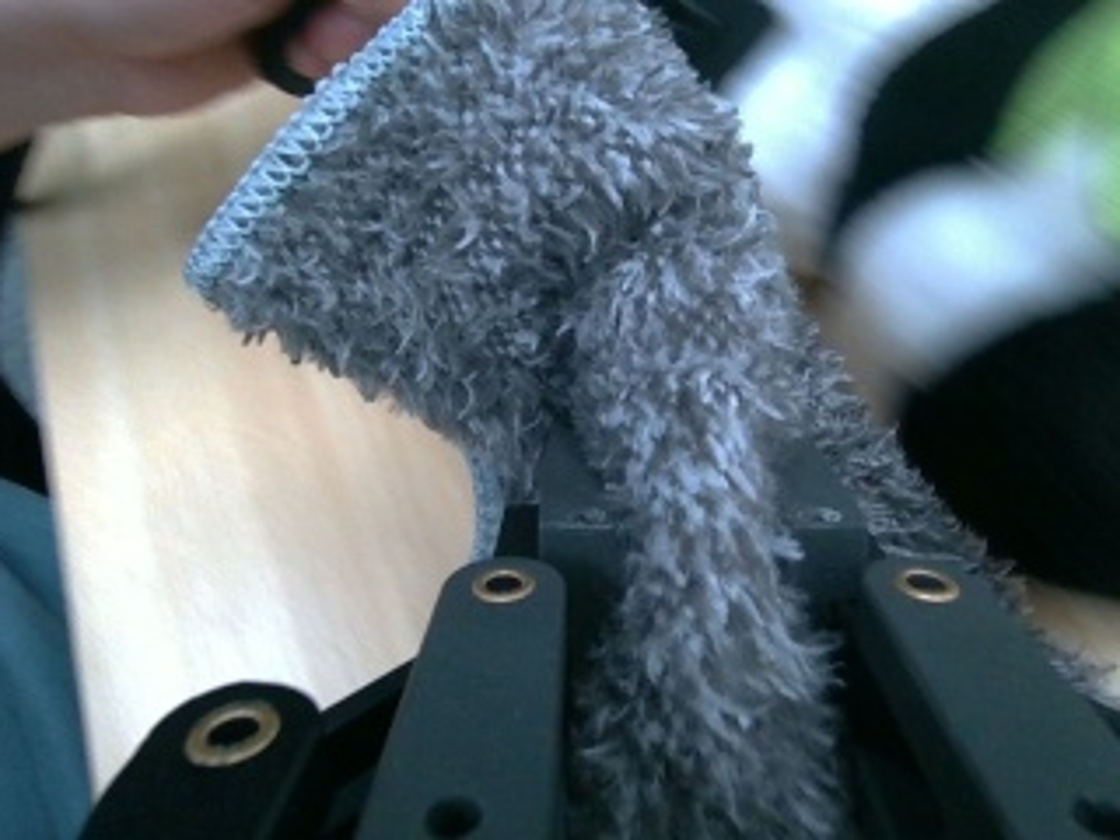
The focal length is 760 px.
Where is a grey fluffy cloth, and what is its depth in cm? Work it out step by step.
Pixel: (488, 236)
Opposite edges: (362, 53), (834, 731)
Apparent size = sqrt((834 - 362)^2 + (731 - 53)^2) = 826 px
Physical size: about 9.2 cm
Distance = focal length * physical size / apparent size = 760 * 9.2 / 826 = 8.5 cm
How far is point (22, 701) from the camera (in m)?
0.206
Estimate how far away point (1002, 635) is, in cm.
6.5
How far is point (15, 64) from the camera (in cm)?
19.1
